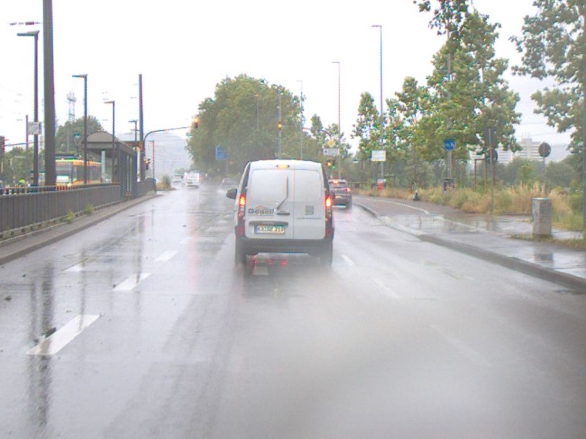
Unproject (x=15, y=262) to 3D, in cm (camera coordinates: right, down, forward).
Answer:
(-463, 67, 2072)

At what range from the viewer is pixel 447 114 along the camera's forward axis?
57773 mm

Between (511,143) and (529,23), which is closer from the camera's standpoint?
(529,23)

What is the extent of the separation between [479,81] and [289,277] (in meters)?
37.1

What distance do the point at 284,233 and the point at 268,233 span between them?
0.28 m

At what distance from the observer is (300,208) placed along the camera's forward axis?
68.6 ft

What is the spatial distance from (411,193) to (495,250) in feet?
173

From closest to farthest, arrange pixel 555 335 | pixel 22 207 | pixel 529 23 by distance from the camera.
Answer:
pixel 555 335
pixel 22 207
pixel 529 23

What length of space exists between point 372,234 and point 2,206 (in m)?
12.1

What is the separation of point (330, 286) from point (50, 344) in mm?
7037

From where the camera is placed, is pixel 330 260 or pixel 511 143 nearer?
pixel 330 260

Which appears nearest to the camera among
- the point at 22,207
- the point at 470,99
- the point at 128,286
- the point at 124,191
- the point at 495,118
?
the point at 128,286

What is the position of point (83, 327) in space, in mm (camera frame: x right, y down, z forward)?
(-2095, 1033, 12474)

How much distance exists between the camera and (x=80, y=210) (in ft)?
126

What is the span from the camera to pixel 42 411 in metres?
7.98

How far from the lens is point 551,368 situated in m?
10.2

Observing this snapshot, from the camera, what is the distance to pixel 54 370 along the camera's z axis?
9.65m

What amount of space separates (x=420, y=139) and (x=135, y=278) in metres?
52.1

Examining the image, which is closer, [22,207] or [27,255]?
[27,255]

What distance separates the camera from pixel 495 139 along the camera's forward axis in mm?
58435

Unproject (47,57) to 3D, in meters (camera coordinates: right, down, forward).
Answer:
(-7.00, -4.42, 35.27)

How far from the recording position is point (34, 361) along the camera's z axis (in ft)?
33.5

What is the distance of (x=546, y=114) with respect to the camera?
37.6m
